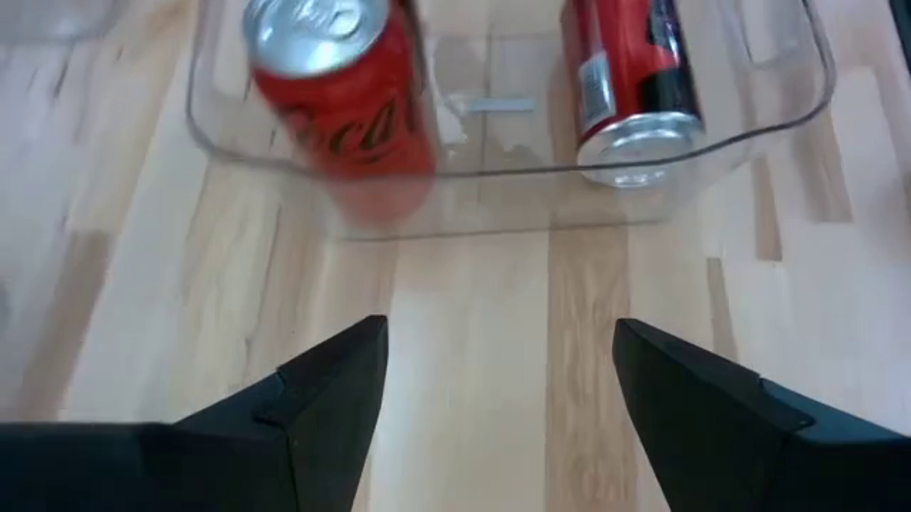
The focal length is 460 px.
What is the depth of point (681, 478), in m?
0.080
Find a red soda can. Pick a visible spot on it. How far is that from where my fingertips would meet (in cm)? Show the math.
Where the fingertips would meet: pixel (502, 340), depth ≈ 11.0 cm
Red soda can: pixel (641, 125), depth ≈ 21.8 cm
Ahead = object depth - fingertip depth = 21.8 - 11.0 = 10.8 cm
Right of the fingertips ≈ 7.6 cm
Down from the fingertips ≈ -8.3 cm
Total distance = √(ahead² + right² + down²) = √(10.8² + 7.6² + (-8.3)²) = 15.6 cm
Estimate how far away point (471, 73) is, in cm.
31.4
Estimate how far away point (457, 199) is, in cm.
26.2
